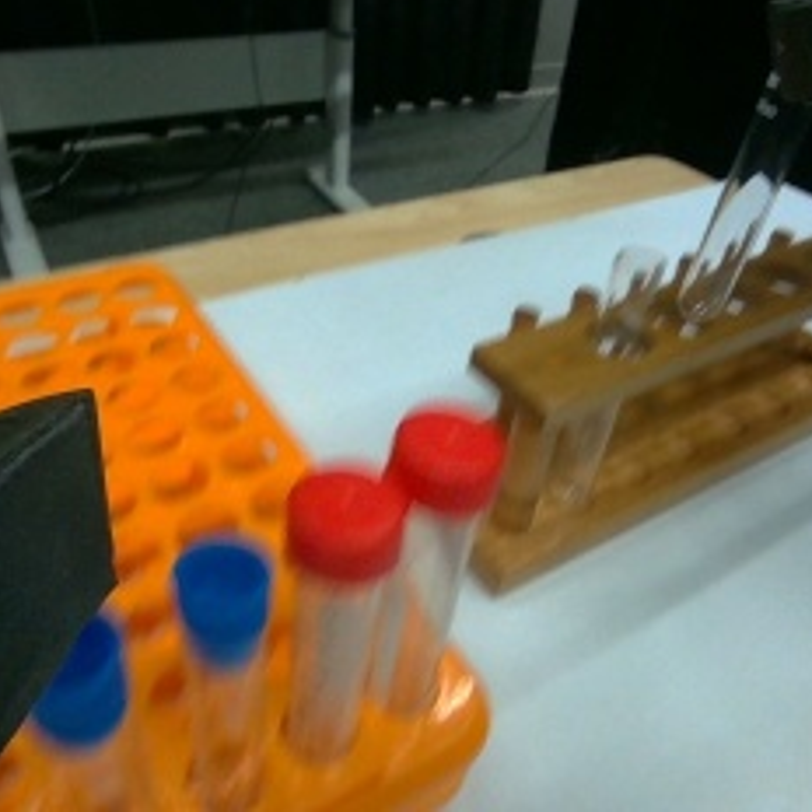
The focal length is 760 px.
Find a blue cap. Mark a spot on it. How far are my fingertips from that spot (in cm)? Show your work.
Where the fingertips would meet: pixel (467, 443), depth ≈ 11.4 cm
Blue cap: pixel (225, 575), depth ≈ 12.2 cm
Forward = object depth − fingertip depth = 12.2 − 11.4 = 0.8 cm
Right of the fingertips ≈ -3.8 cm
Down from the fingertips ≈ 2.2 cm
Total distance = √(forward² + right² + down²) = √(0.8² + (-3.8)² + 2.2²) = 4.5 cm
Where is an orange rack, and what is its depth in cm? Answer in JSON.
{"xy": [106, 330], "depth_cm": 29.4}
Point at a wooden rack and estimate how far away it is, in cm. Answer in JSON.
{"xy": [635, 421], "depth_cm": 32.3}
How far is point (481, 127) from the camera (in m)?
2.40
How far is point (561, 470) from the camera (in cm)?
27.1
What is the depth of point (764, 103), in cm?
20.9
